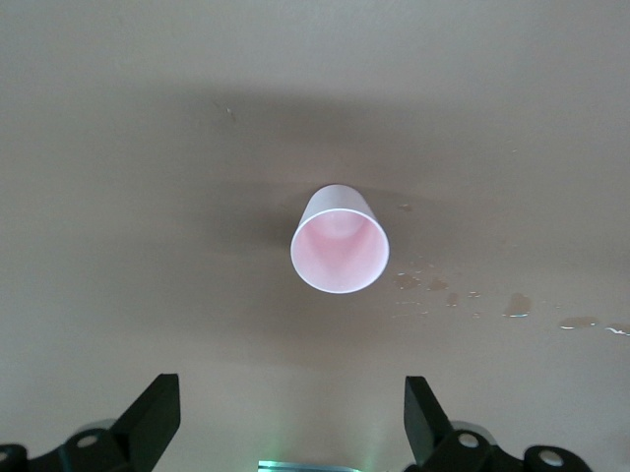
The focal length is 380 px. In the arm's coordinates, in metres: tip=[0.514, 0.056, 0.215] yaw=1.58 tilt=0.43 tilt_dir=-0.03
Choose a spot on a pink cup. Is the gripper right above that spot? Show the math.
Pink cup: pixel (327, 235)
Spot straight below the gripper: (307, 208)
Offset right in the image ≈ 0.016 m
Offset up in the image ≈ -0.046 m
Image right, in the arm's axes = (cos(yaw), sin(yaw)) = (cos(1.58), sin(1.58)) = (-0.009, 1.000)
Image up, in the arm's axes = (-sin(yaw), cos(yaw)) = (-1.000, -0.009)
Move = offset right · image right + offset up · image up = 0.016 · (-0.009, 1.000) + (-0.046) · (-1.000, -0.009) = (0.046, 0.016) m
Target = tip + move = (0.514, 0.056) + (0.046, 0.016) = (0.560, 0.072) m
Distance to move = √(0.046² + 0.016²) = 0.049 m
Lined up (within 0.02 m)? 0.049 ≥ 0.02, so no
